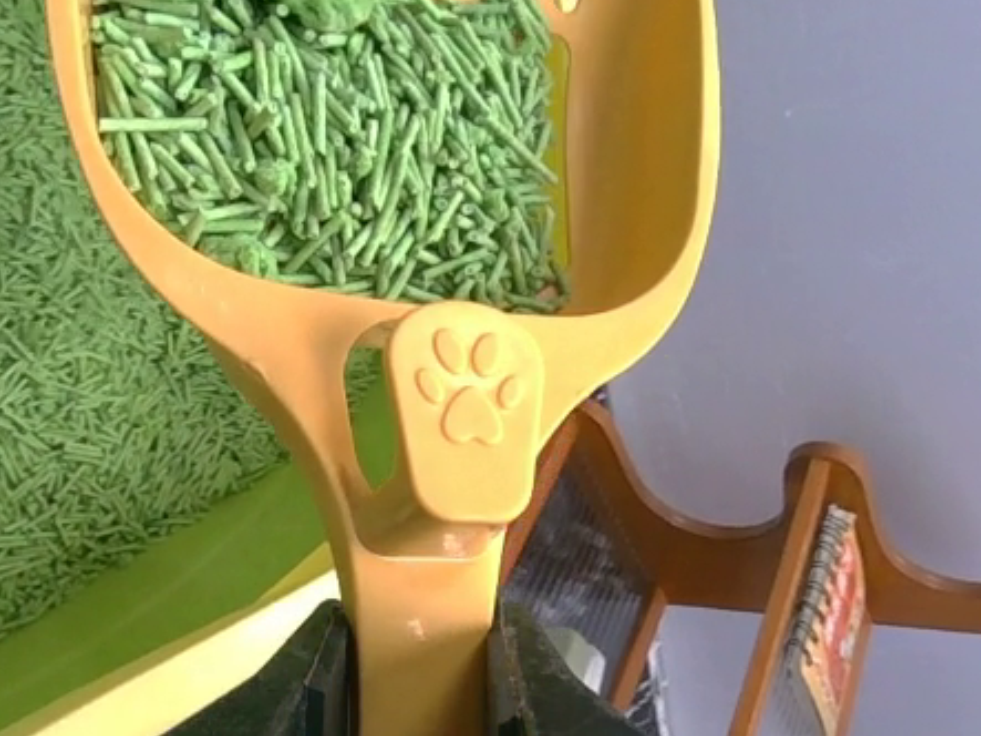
(1) I need to line up with the orange slotted scoop at pixel (492, 373). How far sideways?
Solution: right: 10 mm
